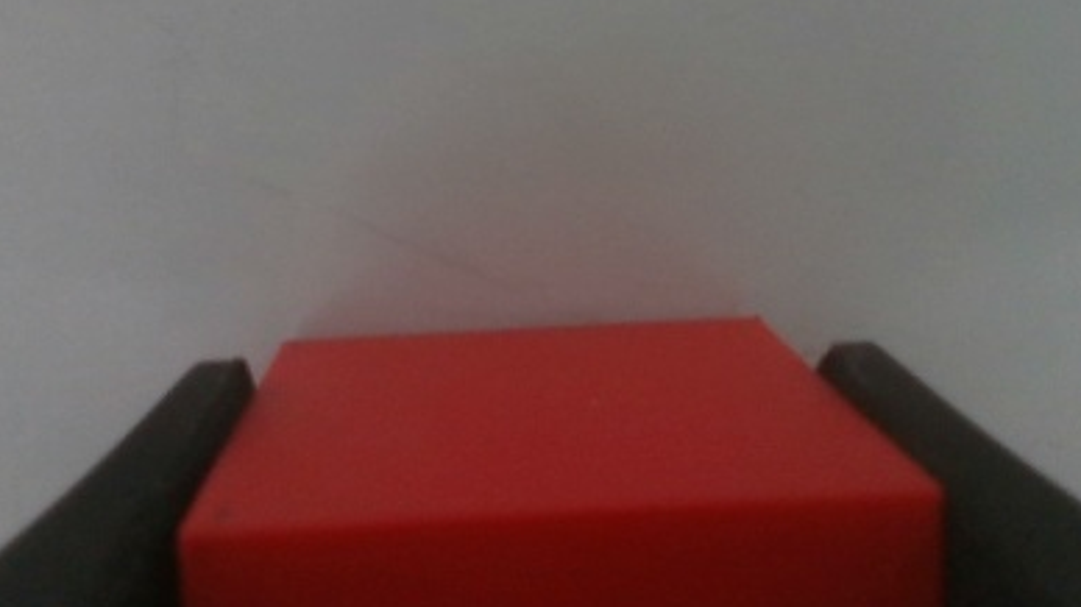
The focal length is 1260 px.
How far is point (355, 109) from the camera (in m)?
0.133
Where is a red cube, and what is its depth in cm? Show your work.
Location: (594, 480)
Endpoints: (210, 477), (929, 477)
Span in pixels = 929 - 210 = 719 px
True span ≈ 5.3 cm
Distance from the camera = focal length · true span / span in pixels = 1260 · 5.3 / 719 = 9.3 cm
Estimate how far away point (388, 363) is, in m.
0.122
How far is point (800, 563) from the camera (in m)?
0.088
